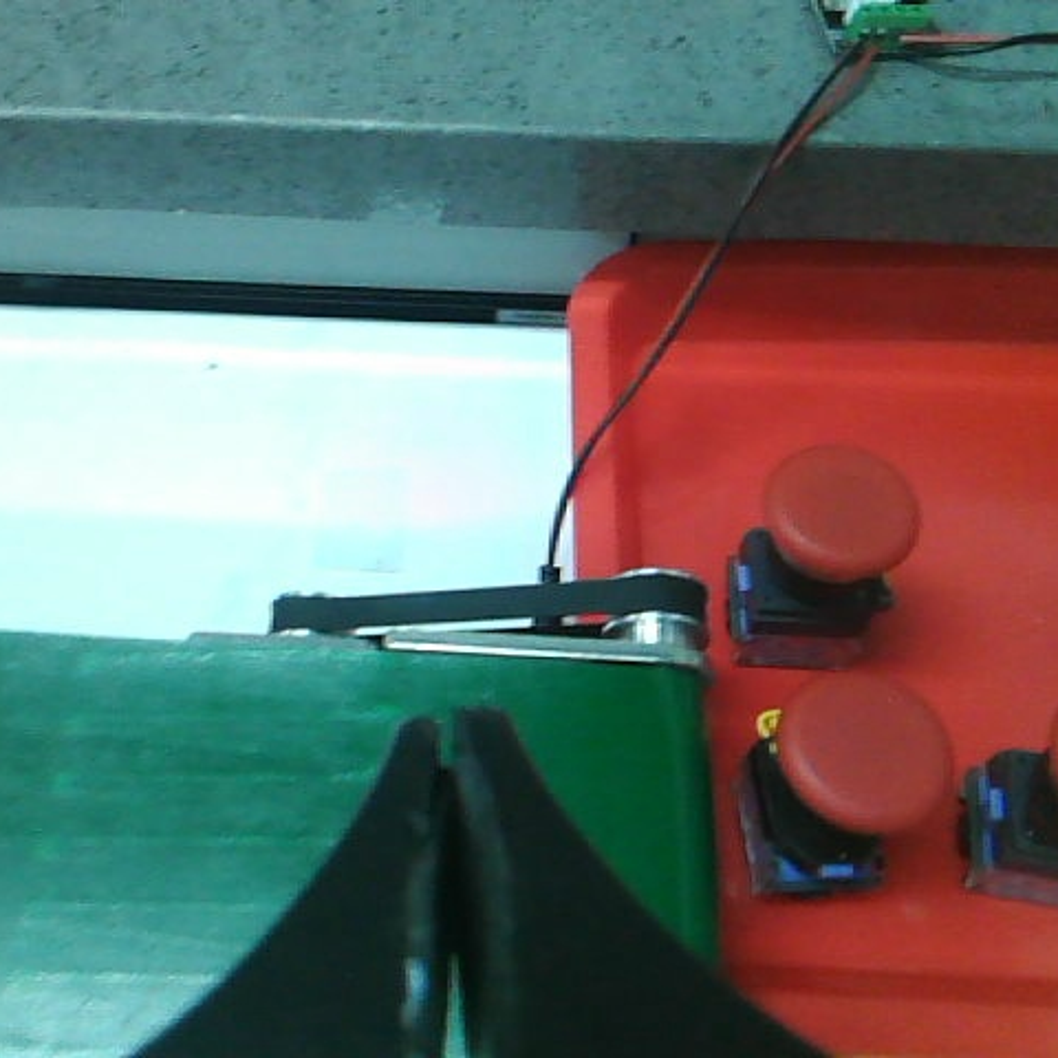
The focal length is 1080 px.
[request] From which side should air be blown at the red dome-capped button seen at (x=840, y=508) to move it away from the photo's middle, right or left?
[reply] left
[request] Placing a thin print of this photo face down on a lightbox and looking down through the paper, which side would the red plastic tray seen at (x=992, y=369) appear on: left or right?
[reply] left
[request] Moving sideways at a steady speed, the red dome-capped button seen at (x=840, y=508) would exit the picture slowest by heading which way, left or right?
[reply] left
